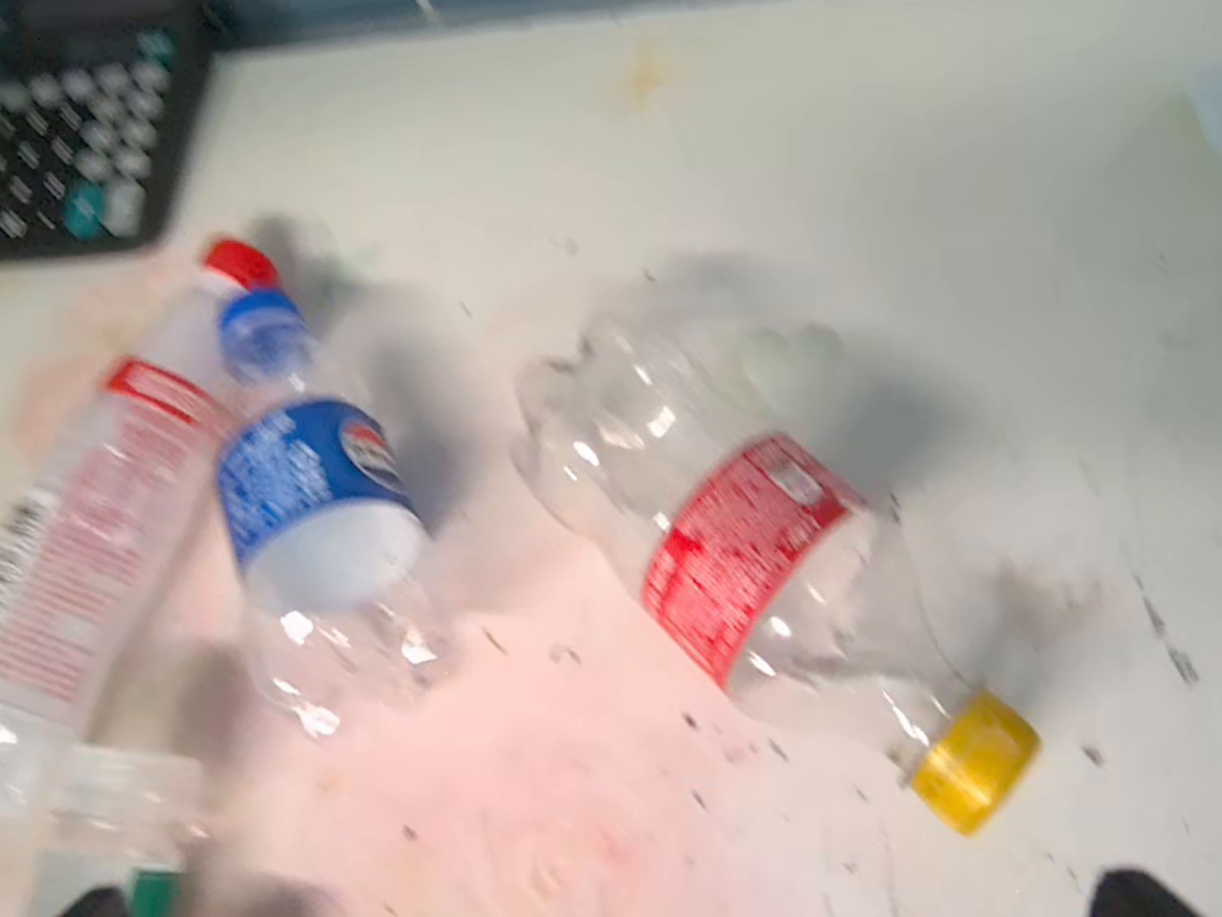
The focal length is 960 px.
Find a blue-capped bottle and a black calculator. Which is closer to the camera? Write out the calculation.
Blue-capped bottle: at (326, 533), depth ≈ 28.3 cm
Black calculator: at (99, 89), depth ≈ 45.9 cm
Comparison: 28.3 < 45.9
Answer: blue-capped bottle
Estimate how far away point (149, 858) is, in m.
0.287
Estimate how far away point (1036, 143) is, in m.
0.323
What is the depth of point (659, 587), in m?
0.251
